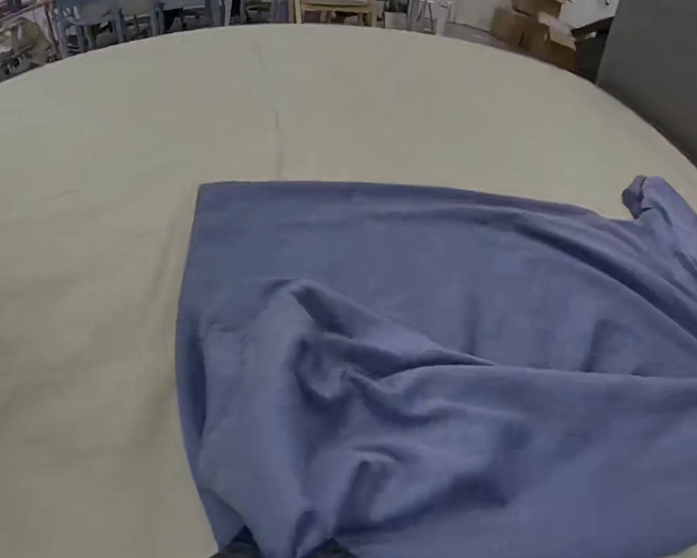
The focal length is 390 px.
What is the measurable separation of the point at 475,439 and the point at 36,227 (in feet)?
1.296

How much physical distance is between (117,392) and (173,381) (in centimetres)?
3.5

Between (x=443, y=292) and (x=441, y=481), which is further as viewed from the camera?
(x=443, y=292)

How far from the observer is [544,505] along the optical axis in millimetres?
161

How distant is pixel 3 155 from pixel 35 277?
1.148ft

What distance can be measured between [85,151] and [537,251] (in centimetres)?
49.6

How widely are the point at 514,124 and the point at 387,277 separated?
442mm

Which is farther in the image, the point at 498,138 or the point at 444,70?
the point at 444,70

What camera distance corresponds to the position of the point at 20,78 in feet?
2.584

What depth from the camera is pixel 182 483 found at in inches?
6.28

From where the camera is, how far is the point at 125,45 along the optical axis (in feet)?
2.849

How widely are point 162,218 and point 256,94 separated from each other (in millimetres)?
300

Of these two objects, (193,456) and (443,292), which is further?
(443,292)

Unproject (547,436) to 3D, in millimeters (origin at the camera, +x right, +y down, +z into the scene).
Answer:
(112, 78, 183)

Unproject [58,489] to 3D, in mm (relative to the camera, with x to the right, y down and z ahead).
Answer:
(-153, 106, 142)

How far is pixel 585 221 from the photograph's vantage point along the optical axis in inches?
14.26

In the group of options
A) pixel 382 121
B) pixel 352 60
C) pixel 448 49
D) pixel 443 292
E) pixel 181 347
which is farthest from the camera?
pixel 448 49

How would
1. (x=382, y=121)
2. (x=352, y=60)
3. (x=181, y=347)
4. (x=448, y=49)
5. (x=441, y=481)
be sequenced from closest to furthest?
1. (x=441, y=481)
2. (x=181, y=347)
3. (x=382, y=121)
4. (x=352, y=60)
5. (x=448, y=49)

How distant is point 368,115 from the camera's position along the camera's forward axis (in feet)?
1.582

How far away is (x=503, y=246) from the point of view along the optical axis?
1.015 feet

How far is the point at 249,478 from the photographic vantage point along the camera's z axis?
139 mm

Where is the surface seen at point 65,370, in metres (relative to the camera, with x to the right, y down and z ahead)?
(-0.176, 0.050, 0.191)

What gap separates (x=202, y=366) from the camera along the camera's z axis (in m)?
0.204
